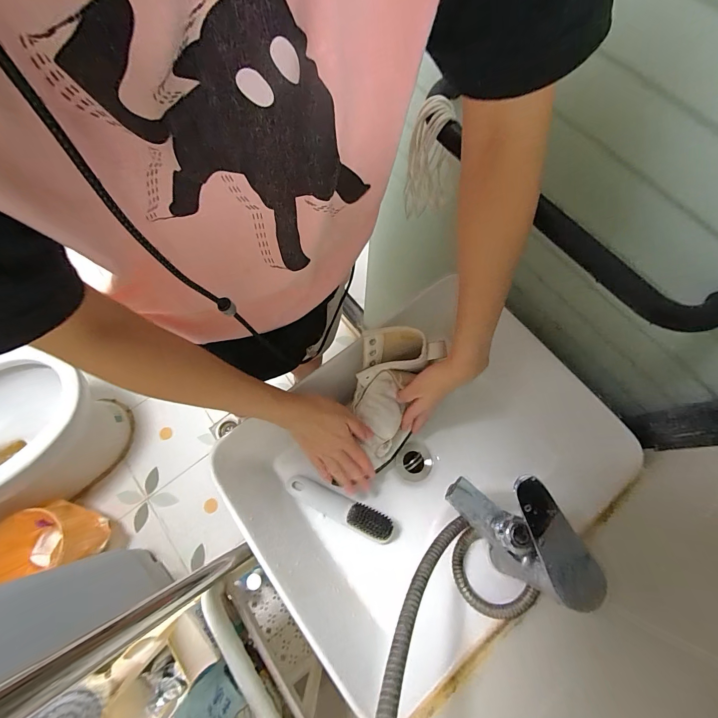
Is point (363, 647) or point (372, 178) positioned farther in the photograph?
point (363, 647)

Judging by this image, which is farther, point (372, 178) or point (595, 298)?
point (595, 298)

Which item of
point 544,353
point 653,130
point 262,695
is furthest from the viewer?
point 544,353

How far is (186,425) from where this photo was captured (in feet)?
3.920

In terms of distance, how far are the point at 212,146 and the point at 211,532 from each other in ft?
3.774

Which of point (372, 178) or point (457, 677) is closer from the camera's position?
point (372, 178)

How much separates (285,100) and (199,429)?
3.855 ft

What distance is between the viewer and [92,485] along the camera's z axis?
3.647 ft

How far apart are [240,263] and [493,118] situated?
0.246 m

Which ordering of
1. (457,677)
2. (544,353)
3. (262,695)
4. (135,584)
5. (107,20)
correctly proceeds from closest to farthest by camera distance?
(107,20) < (262,695) < (457,677) < (544,353) < (135,584)

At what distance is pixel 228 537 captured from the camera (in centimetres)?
109.5

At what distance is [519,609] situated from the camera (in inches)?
14.88

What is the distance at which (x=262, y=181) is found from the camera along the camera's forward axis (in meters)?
0.278

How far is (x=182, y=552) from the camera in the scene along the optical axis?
1062mm

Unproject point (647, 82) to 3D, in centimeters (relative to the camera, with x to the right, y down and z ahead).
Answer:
(22.2, -21.3, 26.7)

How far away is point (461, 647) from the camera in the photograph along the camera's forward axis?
377mm

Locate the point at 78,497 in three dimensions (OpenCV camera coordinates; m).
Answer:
(-0.868, 0.427, 1.073)

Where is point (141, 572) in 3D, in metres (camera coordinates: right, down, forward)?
(-0.609, 0.598, 0.971)

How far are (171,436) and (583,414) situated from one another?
3.920 ft

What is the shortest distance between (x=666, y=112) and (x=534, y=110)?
0.396ft

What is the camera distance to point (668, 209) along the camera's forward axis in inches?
12.13

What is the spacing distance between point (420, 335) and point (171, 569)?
1088mm

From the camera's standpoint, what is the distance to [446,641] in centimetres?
38.7
